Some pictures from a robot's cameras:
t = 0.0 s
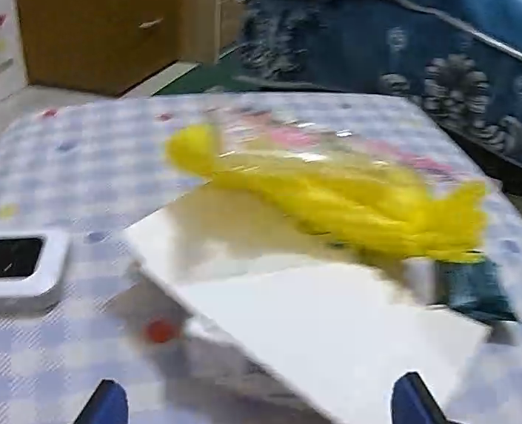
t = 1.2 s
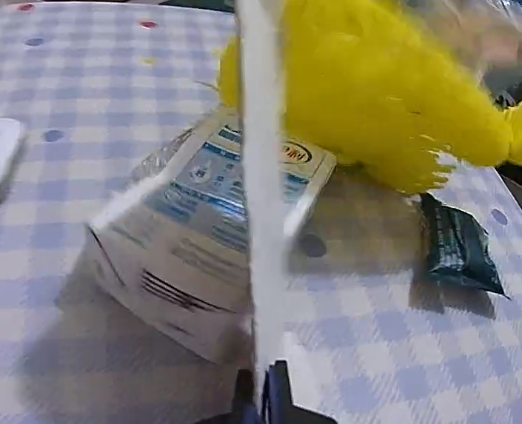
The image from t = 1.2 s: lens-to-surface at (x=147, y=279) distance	16.1cm
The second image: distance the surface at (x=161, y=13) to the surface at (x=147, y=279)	31.4cm
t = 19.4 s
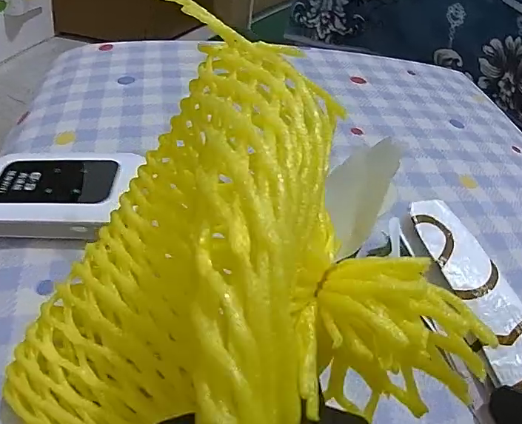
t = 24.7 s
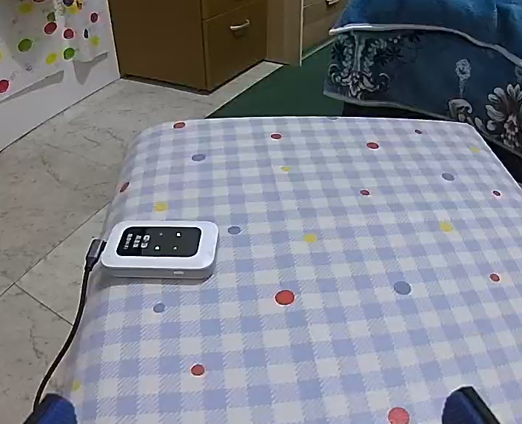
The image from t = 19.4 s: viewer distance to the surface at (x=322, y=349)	11.2cm
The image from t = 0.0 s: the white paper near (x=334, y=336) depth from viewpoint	17.9cm
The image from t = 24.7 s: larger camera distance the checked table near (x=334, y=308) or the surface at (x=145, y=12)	The surface at (x=145, y=12)
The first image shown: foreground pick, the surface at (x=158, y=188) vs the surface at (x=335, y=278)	The surface at (x=335, y=278)
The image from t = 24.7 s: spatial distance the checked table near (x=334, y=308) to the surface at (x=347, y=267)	4.6cm
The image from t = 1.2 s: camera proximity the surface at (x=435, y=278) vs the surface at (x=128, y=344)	The surface at (x=128, y=344)
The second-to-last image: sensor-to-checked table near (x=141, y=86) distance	34.6cm
